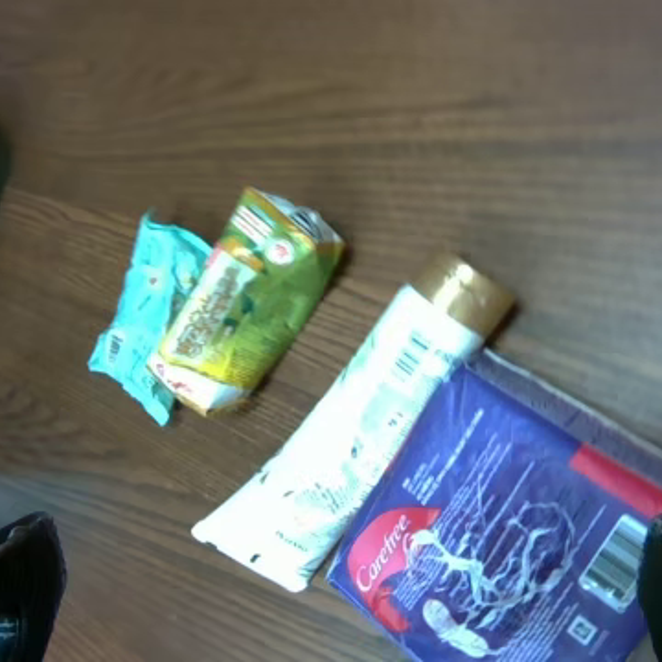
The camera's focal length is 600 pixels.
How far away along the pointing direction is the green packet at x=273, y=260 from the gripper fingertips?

The green packet at x=273, y=260: 23.6cm.

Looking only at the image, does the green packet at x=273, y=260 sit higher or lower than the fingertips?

The green packet at x=273, y=260 is higher in the image.

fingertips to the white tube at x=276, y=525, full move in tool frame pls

Go 3.8cm left, 15.3cm down and 16.9cm forward.

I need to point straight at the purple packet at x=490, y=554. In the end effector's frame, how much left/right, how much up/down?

Shift 5.7cm right and 11.3cm down.

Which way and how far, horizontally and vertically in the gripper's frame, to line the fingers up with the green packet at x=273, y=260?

The gripper should go 4.2cm left and 3.0cm down.

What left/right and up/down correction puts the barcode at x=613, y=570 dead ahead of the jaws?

Translate 10.0cm right and 10.6cm down.

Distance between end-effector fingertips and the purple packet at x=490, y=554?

Estimated at 16.8cm.

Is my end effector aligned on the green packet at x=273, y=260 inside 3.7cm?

No

